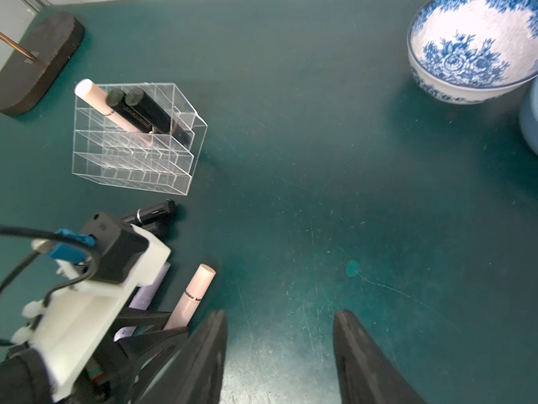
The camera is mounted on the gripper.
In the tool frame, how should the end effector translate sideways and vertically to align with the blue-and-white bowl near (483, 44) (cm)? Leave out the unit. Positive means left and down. -22, -11
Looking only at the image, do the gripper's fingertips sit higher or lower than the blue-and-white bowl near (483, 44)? lower
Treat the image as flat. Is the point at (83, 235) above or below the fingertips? above
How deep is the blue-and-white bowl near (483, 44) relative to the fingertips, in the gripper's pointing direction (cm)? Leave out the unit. 22
